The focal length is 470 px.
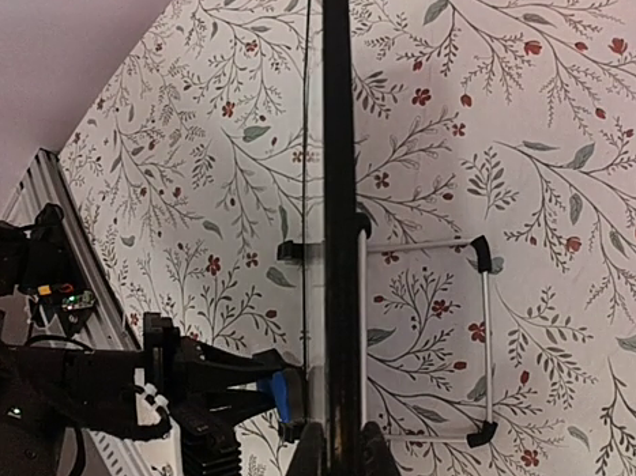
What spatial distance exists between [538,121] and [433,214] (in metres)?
0.11

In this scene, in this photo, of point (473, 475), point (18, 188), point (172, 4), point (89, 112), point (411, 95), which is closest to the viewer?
point (473, 475)

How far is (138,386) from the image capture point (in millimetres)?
244

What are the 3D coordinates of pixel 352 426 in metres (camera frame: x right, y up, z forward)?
(0.006, -0.033, 0.076)

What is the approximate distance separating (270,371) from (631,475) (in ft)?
0.91

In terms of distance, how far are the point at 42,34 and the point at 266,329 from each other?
1.676ft

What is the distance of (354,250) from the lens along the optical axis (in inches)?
3.12

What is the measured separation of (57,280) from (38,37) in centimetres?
33.8

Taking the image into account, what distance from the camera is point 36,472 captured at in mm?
203

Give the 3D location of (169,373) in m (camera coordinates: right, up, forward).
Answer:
(-0.096, -0.088, 0.282)

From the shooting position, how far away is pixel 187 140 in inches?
19.37

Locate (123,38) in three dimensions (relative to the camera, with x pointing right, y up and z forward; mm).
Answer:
(-297, 294, 613)

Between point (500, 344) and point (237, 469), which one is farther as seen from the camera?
point (500, 344)

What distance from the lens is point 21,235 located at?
0.47 m

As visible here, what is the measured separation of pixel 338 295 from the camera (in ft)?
0.26

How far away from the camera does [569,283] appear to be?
0.30 m

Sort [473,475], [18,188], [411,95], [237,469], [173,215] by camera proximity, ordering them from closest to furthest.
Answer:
1. [237,469]
2. [473,475]
3. [411,95]
4. [173,215]
5. [18,188]

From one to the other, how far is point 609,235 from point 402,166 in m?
0.17

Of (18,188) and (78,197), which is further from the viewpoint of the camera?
(18,188)

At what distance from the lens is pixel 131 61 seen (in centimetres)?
57.6

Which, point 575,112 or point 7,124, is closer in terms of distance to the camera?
point 575,112

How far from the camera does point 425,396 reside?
1.097 ft

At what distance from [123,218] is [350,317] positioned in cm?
50.5
